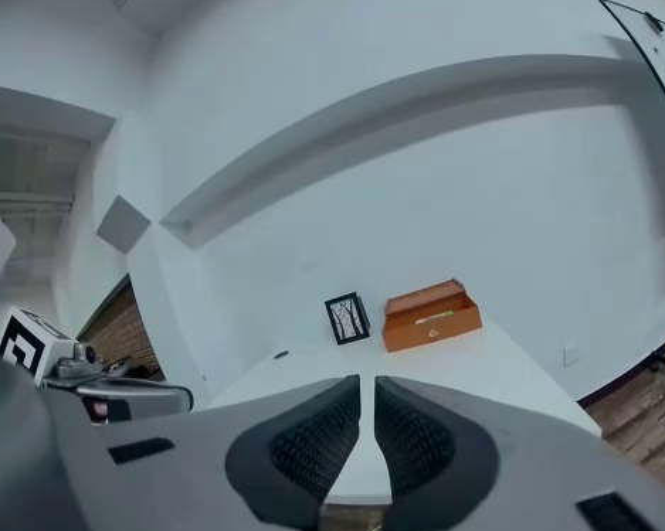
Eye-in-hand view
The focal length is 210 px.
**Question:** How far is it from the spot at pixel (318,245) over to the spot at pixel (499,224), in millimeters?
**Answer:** 703 millimeters or so.

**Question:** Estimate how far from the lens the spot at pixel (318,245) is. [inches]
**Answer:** About 33.8 inches from the camera.

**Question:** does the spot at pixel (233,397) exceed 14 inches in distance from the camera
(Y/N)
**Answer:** Y

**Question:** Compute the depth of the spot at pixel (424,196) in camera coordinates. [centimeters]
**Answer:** That's 71.5 centimeters.

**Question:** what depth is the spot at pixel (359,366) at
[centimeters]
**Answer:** It's 54.0 centimeters away.

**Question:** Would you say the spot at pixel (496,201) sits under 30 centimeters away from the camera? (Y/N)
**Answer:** N

